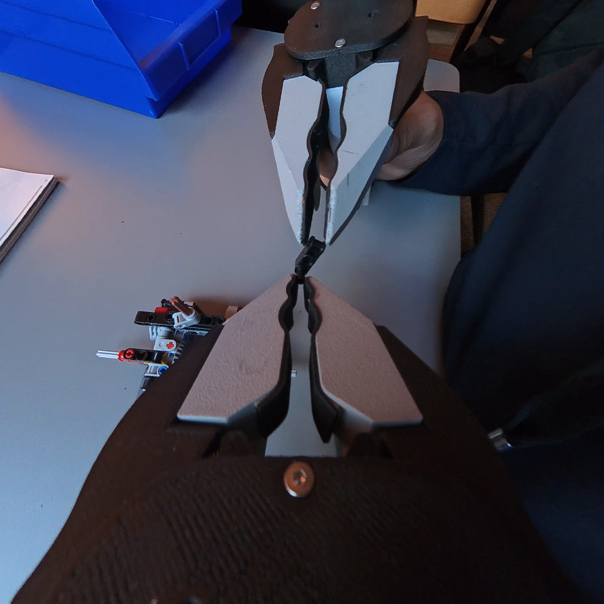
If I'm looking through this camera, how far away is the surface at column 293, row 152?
I'd estimate 133 millimetres.
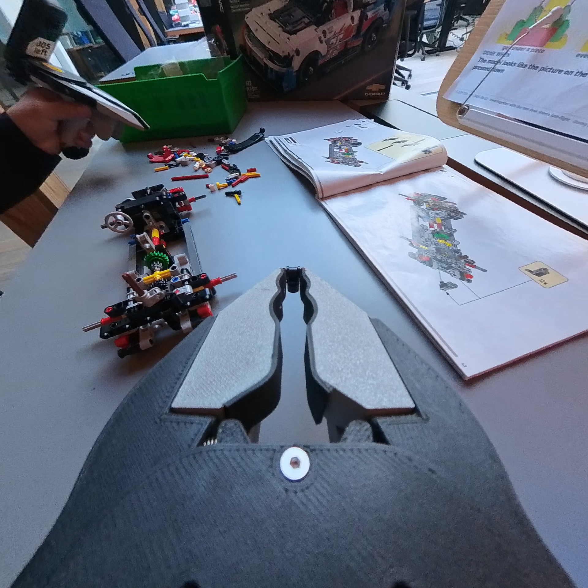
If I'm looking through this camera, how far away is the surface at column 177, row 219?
I'd estimate 312 millimetres.
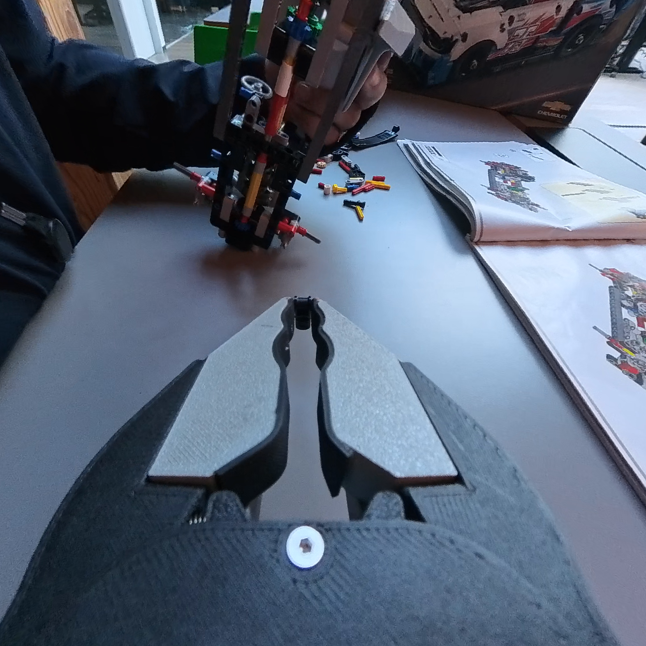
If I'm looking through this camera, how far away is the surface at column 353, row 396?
I'd estimate 84 millimetres.
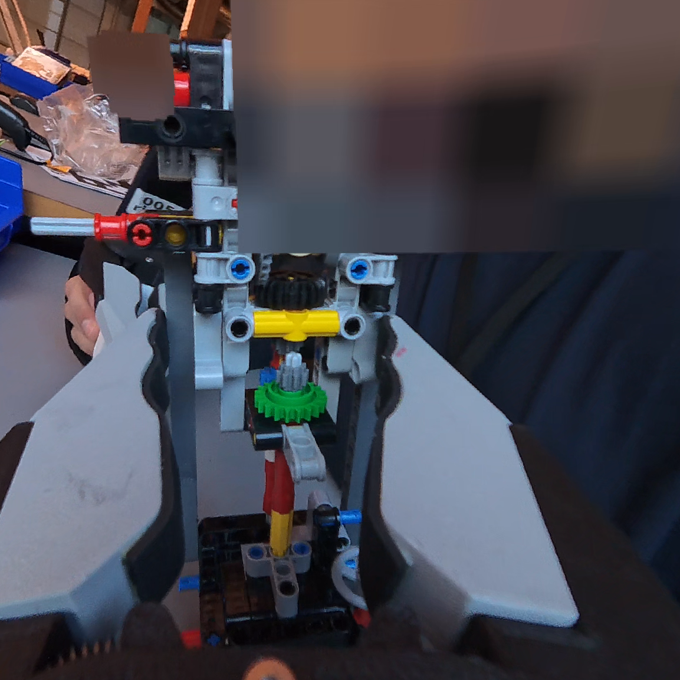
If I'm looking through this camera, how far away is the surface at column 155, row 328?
I'd estimate 114 millimetres.
